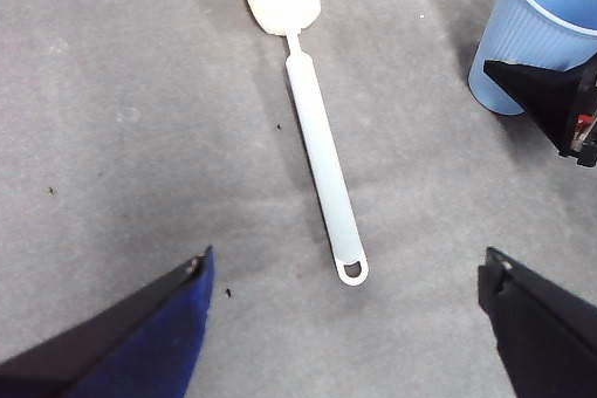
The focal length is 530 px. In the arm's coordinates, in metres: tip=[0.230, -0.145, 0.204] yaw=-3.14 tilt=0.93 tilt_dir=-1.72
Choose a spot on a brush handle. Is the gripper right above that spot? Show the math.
Brush handle: pixel (304, 83)
Going straight down, the gripper lands at: (280, 391)
Offset right in the image ≈ 0.001 m
Offset up in the image ≈ 0.193 m
Image right, in the arm's axes = (cos(yaw), sin(yaw)) = (cos(-3.14), sin(-3.14)) = (-1.000, -0.002)
Image up, in the arm's axes = (-sin(yaw), cos(yaw)) = (0.002, -1.000)
Move = offset right × image right + offset up × image up = 0.001 × (-1.000, -0.002) + 0.193 × (0.002, -1.000) = (-0.001, -0.193) m
Target = tip + move = (0.230, -0.145) + (-0.001, -0.193) = (0.229, -0.338) m
Distance to move = √((-0.001)² + (-0.193)²) = 0.193 m
Lined up (within 0.02 m)? 0.193 ≥ 0.02, so no
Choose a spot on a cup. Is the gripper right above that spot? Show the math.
Cup: pixel (562, 6)
Going straight down, the gripper lands at: (280, 391)
Offset right in the image ≈ 0.174 m
Offset up in the image ≈ 0.242 m
Image right, in the arm's axes = (cos(yaw), sin(yaw)) = (cos(-3.14), sin(-3.14)) = (-1.000, -0.002)
Image up, in the arm's axes = (-sin(yaw), cos(yaw)) = (0.002, -1.000)
Move = offset right × image right + offset up × image up = 0.174 × (-1.000, -0.002) + 0.242 × (0.002, -1.000) = (-0.174, -0.242) m
Target = tip + move = (0.230, -0.145) + (-0.174, -0.242) = (0.056, -0.387) m
Distance to move = √((-0.174)² + (-0.242)²) = 0.298 m
Lined up (within 0.02 m)? 0.298 ≥ 0.02, so no
